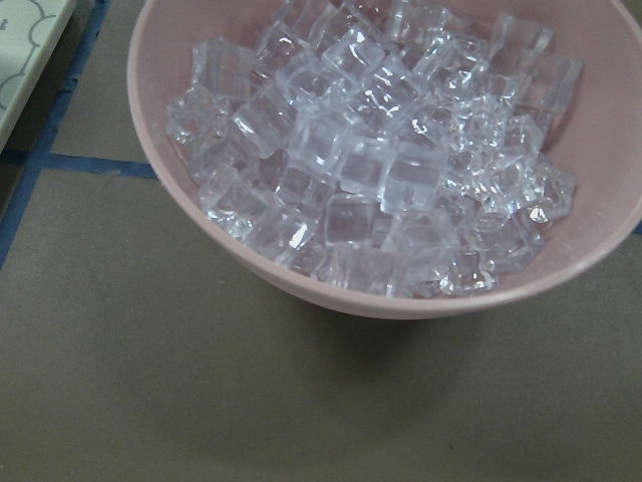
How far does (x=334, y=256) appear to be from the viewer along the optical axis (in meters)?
0.184

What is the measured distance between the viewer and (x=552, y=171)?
0.206 m

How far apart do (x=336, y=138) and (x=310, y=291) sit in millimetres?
86

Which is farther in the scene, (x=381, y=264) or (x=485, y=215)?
(x=485, y=215)

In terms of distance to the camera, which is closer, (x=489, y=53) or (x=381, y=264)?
(x=381, y=264)

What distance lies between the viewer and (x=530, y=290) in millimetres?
138

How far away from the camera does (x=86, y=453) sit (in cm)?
20.3

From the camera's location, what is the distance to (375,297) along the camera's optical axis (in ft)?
0.447

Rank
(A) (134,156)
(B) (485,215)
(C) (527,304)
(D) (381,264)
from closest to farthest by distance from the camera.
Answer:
(D) (381,264)
(B) (485,215)
(C) (527,304)
(A) (134,156)

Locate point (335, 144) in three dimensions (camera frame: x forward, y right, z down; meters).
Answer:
(0.200, 0.006, -0.043)

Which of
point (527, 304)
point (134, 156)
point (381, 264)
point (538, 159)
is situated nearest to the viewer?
point (381, 264)

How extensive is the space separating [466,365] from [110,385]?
0.553 feet

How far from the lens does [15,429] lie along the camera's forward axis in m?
0.206

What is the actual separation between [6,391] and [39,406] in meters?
0.018

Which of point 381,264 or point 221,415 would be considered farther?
point 221,415

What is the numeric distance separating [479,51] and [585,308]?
14.2cm

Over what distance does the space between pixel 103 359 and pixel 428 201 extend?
166 millimetres

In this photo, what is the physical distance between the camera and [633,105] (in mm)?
191

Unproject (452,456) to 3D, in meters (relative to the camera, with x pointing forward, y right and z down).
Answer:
(0.210, 0.059, 0.096)

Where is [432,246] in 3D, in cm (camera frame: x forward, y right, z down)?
(18.3, 4.4, 0.1)

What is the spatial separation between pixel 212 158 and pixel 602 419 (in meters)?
0.215

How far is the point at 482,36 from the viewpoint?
0.804 ft

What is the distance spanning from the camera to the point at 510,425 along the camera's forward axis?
0.711 ft
